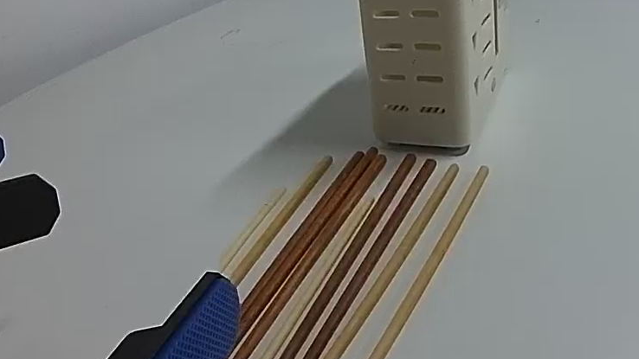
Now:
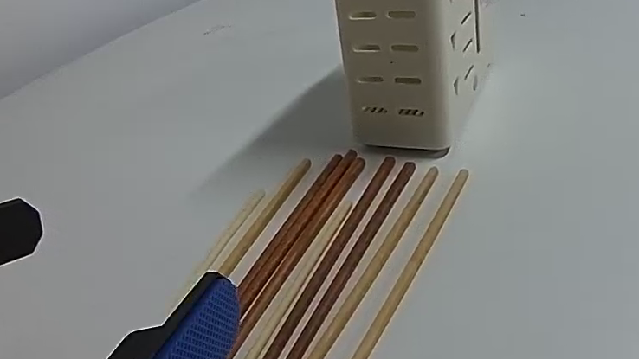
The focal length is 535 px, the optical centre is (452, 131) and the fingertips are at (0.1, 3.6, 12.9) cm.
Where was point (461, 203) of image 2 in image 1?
[481, 200]
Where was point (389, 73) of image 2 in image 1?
[411, 72]
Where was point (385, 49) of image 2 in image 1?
[408, 48]
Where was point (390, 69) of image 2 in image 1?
[412, 68]
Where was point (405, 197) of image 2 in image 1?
[426, 194]
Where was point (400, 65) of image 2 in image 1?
[422, 63]
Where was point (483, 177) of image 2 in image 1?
[502, 176]
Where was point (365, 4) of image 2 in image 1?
[389, 3]
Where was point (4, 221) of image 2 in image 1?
[16, 195]
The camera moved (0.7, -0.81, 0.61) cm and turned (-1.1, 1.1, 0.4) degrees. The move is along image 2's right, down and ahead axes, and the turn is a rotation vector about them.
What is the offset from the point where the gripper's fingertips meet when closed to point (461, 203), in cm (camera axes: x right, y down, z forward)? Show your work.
In image 1: (481, 200)
Lens distortion: small
With the camera's turn undone = (481, 200) rotated by (1.1, -1.1, -0.4) degrees = (471, 189)
Disparity in y = 189 − 203 = -14 px
Pixels from centre = 189 − 131 = 58 px
Depth = (focal length × move down − pixels from centre × move ahead) / disparity = (535 × (-0.81) − 58 × 0.61) / (-14) = (-433.35 − 35.38) / (-14) = -468.73 / (-14) = 33.5 cm
Right of the camera = (x − centre x) × depth / focal length = (461 − 452) × 33.5 / 535 = 0.6 cm
Down from the camera = (y − centre y) × depth / focal length = (203 − 131) × 33.5 / 535 = 4.5 cm
Offset = (right, down, depth) − fingertips = (0.6, 4.5, 33.5) − (0.1, 3.6, 12.9) = (0.5, 0.9, 20.6) cm
Between the fingers? no
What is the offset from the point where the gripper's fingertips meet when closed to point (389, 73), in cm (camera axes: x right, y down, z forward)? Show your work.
In image 1: (411, 72)
Lens distortion: too large to triangulate
Estimated depth ≈ 37.0 cm
Right of the camera = (x − centre x) × depth / focal length = (389 − 452) × 37.0 / 535 = -4.4 cm
Down from the camera = (y − centre y) × depth / focal length = (73 − 131) × 37.0 / 535 = -4.0 cm
Offset = (right, down, depth) − fingertips = (-4.4, -4.0, 37.0) − (0.1, 3.6, 12.9) = (-4.5, -7.6, 24.1) cm
Between the fingers? no
